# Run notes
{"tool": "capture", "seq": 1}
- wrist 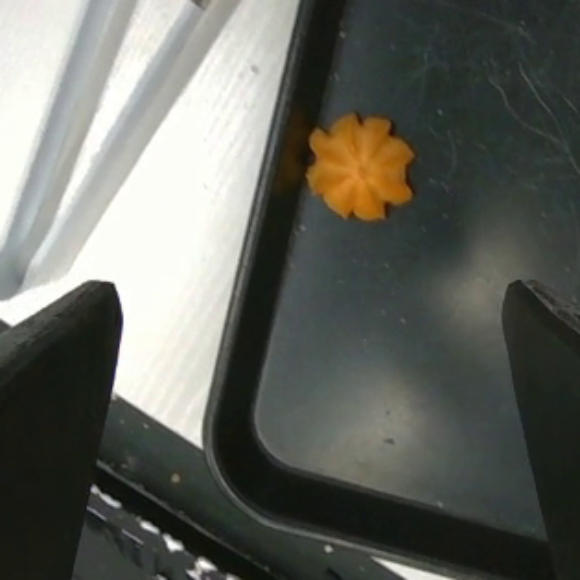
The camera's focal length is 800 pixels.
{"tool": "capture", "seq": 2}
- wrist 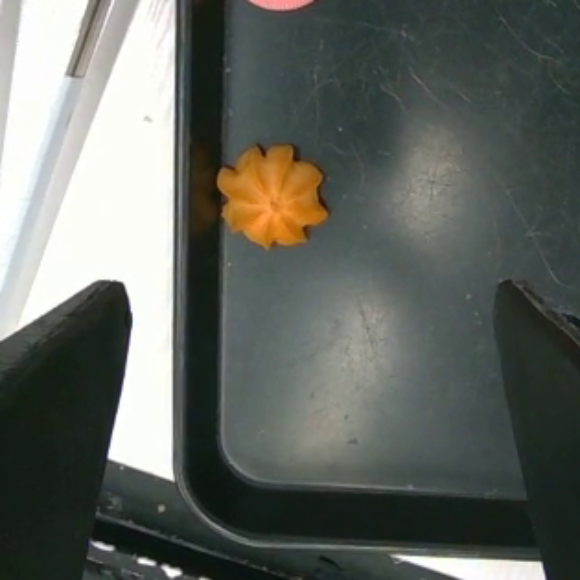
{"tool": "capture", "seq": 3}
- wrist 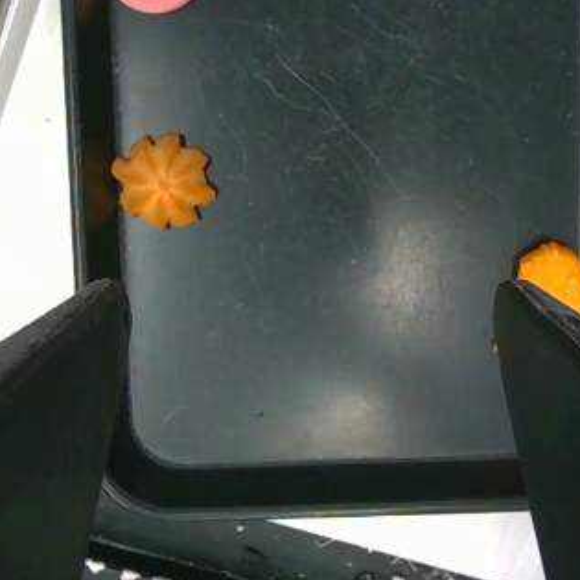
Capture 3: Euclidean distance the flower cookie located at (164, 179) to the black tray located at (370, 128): 9.4 centimetres.
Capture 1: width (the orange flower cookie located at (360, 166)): 3.9 centimetres.
